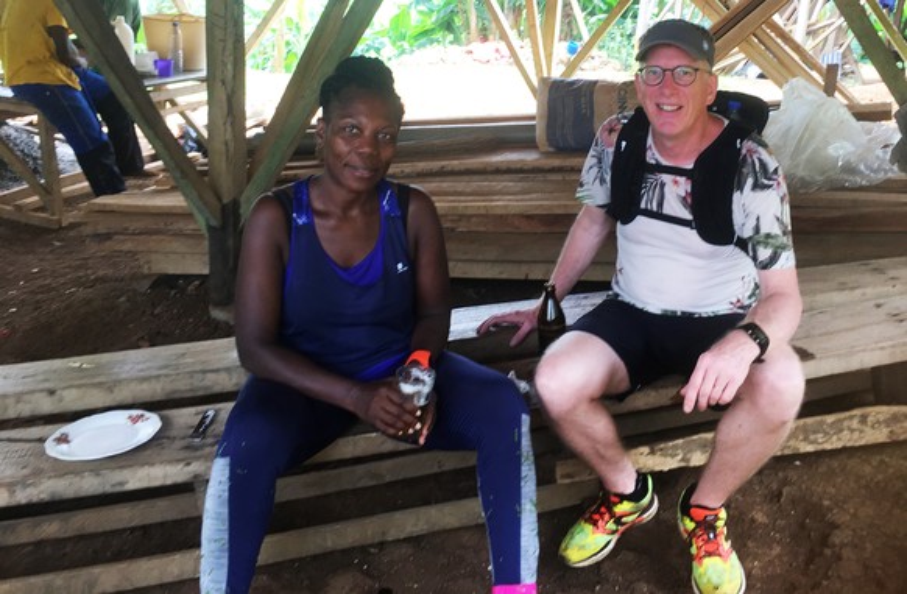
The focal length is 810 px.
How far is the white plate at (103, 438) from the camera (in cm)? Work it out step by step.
Edges: (44, 449), (161, 420)
True size ≈ 36.7 cm
Size in pixels = √((161 - 44)² + (449 - 420)²) = 121 px
Depth = focal length × true size / size in pixels = 810 × 36.7 / 121 = 245.7 cm
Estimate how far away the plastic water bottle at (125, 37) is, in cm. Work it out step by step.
Edges: (112, 21), (136, 63)
True size ≈ 37.9 cm
Size in pixels = √((136 - 112)² + (63 - 21)²) = 48 px
Depth = focal length × true size / size in pixels = 810 × 37.9 / 48 = 639.6 cm
